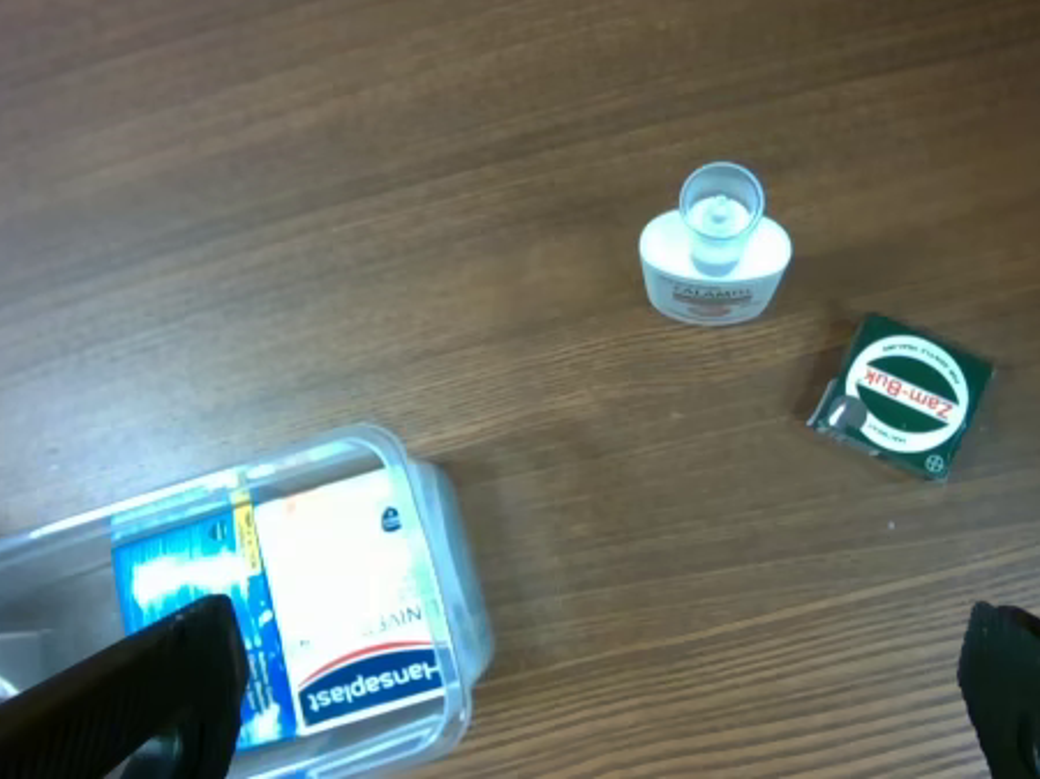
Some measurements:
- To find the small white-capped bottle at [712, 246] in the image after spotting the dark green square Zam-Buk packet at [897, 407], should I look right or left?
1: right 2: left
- 2
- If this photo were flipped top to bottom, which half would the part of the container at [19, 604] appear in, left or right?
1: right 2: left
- 2
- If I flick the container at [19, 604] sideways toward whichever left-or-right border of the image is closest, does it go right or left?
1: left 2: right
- 1
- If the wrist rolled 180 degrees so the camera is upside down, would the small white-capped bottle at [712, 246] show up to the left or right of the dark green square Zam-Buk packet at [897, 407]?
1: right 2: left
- 1
